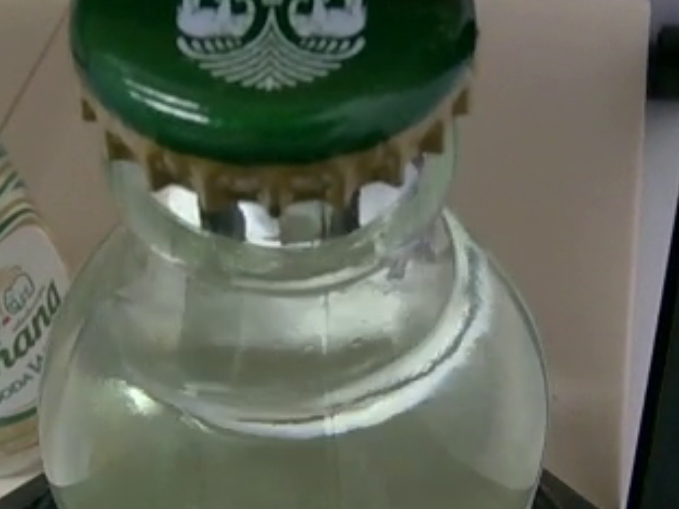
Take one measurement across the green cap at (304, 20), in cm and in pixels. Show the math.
Actual size: about 3.1 cm
Endpoints: (72, 20), (473, 20)
Apparent size = 473 - 72 = 401 px
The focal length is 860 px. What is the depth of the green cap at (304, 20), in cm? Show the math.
Depth = focal length * actual size / apparent size = 860 * 3.1 / 401 = 6.6 cm
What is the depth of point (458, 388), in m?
0.096
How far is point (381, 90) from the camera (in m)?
0.063
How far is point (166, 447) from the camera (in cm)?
9.4
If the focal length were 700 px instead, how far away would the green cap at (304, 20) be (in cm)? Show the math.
Depth = focal length * actual size / apparent size = 700 * 3.1 / 401 = 5.4 cm
